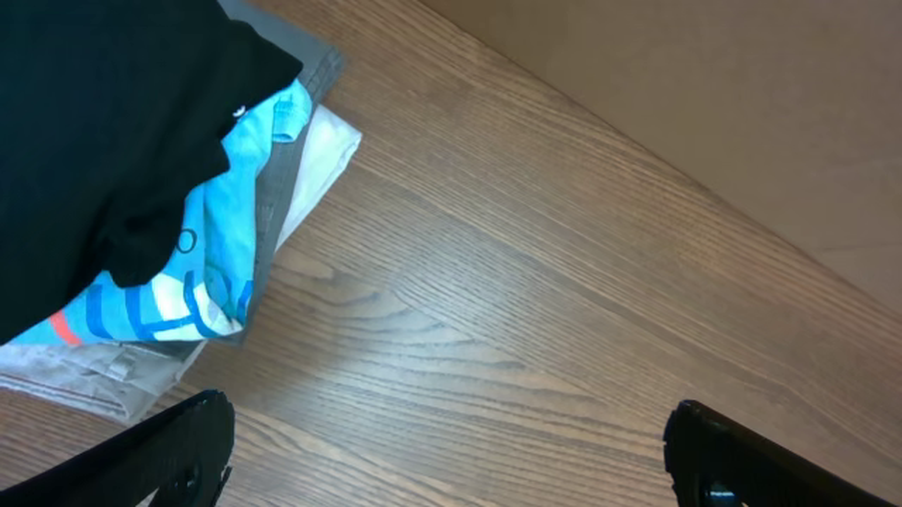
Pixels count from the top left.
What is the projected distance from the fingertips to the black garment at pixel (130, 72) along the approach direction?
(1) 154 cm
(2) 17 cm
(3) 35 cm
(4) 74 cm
(2)
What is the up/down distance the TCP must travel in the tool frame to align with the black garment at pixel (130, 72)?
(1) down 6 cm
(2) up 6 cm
(2)
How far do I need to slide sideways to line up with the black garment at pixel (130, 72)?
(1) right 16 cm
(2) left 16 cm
(2)
